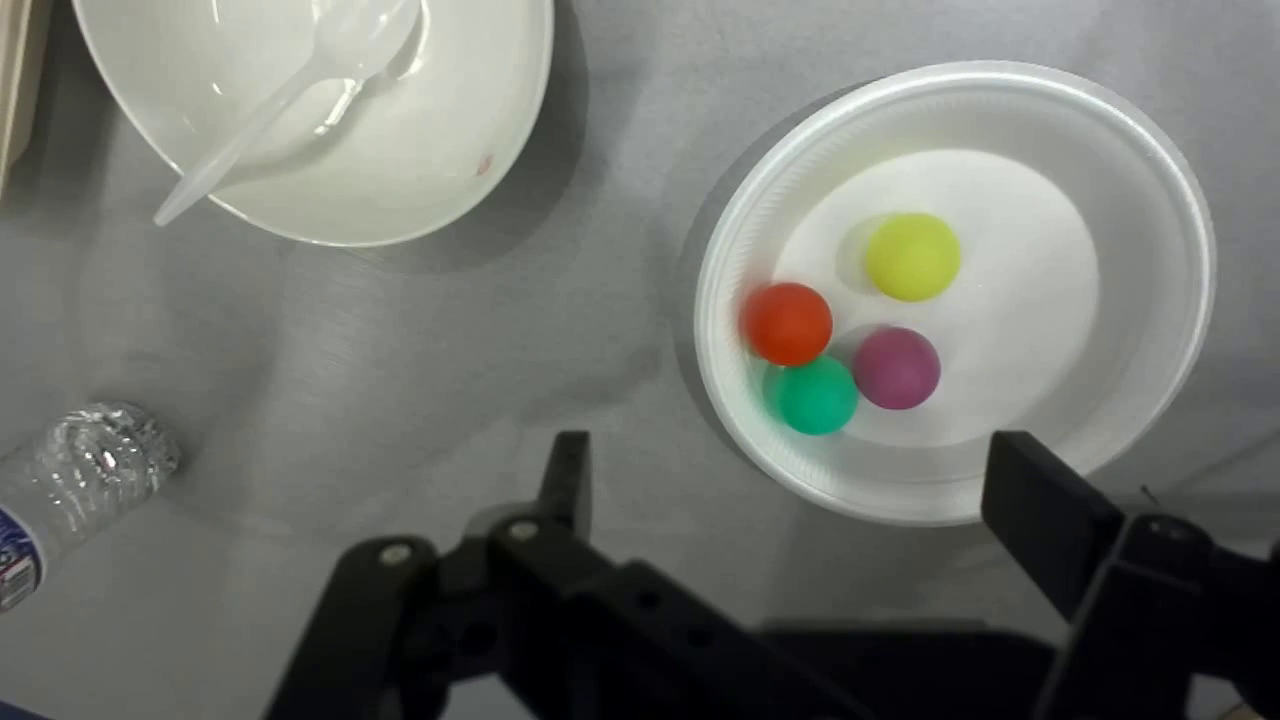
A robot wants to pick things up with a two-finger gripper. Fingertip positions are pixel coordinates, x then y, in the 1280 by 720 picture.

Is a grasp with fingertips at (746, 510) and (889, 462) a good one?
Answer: No

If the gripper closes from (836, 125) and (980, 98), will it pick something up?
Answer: No

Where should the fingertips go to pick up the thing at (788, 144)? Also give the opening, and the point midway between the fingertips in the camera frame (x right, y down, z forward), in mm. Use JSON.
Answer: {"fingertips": [[870, 214], [943, 365]], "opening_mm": 87, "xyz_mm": [127, -34, 350]}

